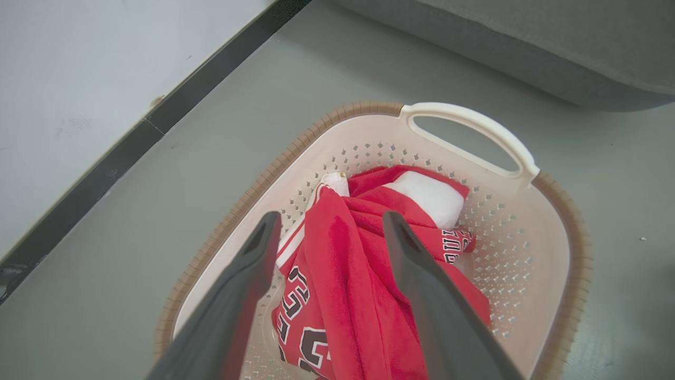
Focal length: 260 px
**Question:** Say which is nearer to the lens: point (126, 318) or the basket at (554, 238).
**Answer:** basket at (554, 238)

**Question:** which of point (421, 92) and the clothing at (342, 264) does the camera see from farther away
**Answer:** point (421, 92)

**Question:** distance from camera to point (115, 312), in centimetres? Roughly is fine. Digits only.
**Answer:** 35

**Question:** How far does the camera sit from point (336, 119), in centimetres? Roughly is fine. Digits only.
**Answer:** 24

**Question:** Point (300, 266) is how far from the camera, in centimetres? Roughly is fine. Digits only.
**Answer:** 24

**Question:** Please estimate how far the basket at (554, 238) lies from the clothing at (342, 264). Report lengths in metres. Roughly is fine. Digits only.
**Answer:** 0.16

